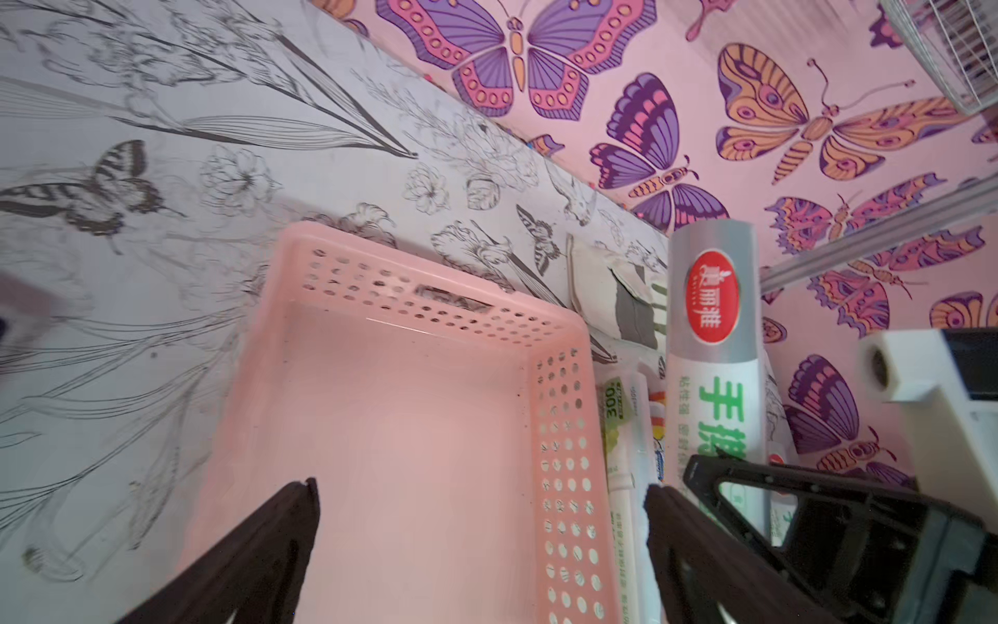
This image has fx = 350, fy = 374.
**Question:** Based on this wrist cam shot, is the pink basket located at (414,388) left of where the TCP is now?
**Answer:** Yes.

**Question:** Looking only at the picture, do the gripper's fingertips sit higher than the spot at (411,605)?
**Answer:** Yes.

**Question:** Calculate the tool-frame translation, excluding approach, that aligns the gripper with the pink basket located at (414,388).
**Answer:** Go 5.8 centimeters to the left and 10.3 centimeters down.

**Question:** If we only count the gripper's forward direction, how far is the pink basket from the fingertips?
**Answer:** 17.1 centimeters along the approach axis.

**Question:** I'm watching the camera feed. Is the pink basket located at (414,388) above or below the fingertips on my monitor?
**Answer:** In the image, the pink basket located at (414,388) is above the fingertips.

